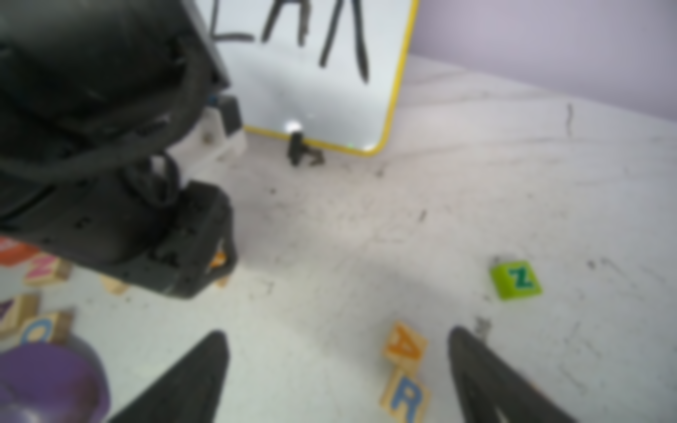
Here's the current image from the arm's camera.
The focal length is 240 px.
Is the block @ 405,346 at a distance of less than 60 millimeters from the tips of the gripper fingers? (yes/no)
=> No.
